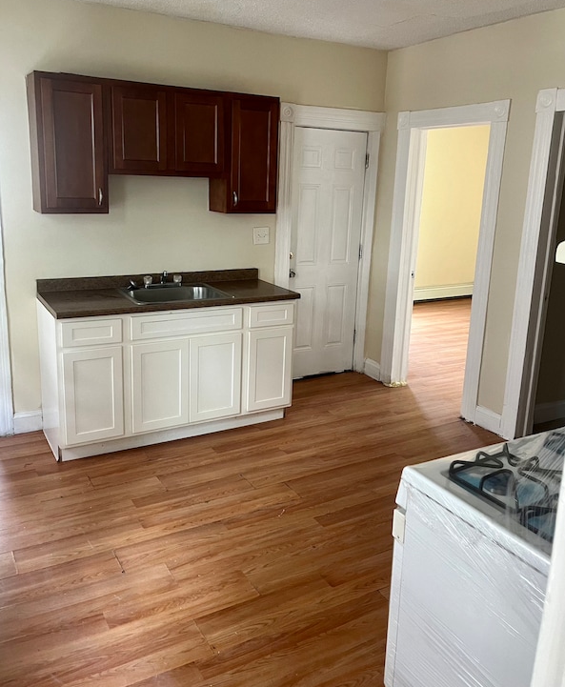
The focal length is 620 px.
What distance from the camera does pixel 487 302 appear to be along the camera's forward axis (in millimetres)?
4050

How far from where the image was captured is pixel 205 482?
3.38 metres

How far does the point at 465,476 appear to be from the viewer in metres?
1.64

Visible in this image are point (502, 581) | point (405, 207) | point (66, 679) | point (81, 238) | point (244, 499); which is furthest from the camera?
point (405, 207)

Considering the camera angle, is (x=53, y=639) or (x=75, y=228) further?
(x=75, y=228)

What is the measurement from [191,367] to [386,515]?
145 cm

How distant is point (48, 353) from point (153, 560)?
148 cm

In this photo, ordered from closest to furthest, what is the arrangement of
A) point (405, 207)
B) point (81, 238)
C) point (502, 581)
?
point (502, 581) → point (81, 238) → point (405, 207)

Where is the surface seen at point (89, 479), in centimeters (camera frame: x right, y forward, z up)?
(-106, 337, -75)

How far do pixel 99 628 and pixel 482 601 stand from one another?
4.84ft

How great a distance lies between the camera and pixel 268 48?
164 inches

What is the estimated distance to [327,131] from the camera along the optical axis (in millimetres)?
4640

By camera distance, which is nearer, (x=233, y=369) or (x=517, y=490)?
(x=517, y=490)

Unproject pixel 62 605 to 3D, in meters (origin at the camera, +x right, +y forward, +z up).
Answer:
(-0.86, 2.41, -1.02)

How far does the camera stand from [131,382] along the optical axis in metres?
3.58

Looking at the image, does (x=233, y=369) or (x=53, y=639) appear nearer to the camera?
(x=53, y=639)

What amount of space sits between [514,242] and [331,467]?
5.87ft

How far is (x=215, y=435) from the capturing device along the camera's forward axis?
399 cm

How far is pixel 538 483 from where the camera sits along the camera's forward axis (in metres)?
1.57

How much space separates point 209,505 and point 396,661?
152 centimetres

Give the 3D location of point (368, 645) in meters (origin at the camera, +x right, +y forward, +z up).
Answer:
(0.31, 2.25, -1.09)

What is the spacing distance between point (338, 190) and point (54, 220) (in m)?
2.19

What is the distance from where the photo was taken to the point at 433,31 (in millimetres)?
4017
